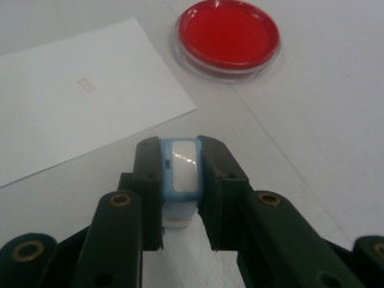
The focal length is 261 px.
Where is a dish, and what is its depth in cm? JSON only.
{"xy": [228, 37], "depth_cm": 19.5}
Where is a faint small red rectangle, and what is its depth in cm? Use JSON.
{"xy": [87, 85], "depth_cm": 18.6}
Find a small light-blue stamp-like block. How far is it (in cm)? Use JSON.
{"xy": [180, 174], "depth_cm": 9.0}
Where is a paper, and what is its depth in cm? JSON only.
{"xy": [60, 96], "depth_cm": 18.1}
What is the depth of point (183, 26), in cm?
19.8
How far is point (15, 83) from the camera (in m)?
0.19
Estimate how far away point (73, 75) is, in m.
0.19
